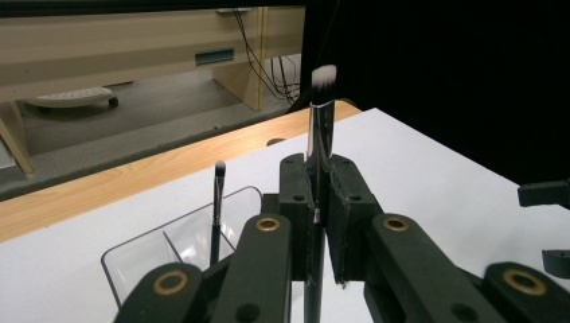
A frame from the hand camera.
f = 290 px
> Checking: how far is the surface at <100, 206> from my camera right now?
around 38.2 cm
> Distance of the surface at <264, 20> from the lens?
around 154.7 cm
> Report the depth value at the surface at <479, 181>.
around 47.2 cm
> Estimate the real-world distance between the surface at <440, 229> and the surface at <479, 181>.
around 15.6 cm
